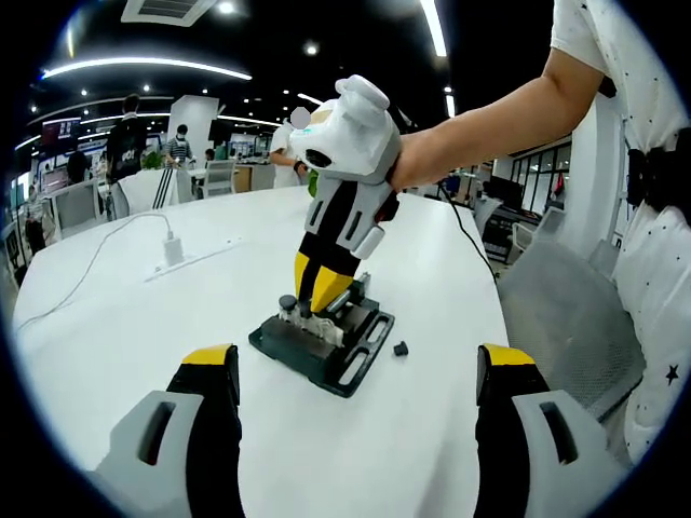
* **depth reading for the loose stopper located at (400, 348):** 0.252 meters
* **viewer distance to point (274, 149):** 1.550 meters
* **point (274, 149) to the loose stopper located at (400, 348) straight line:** 1.715 meters
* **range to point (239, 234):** 0.550 meters
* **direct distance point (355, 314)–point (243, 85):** 6.294 meters
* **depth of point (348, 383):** 0.205 meters
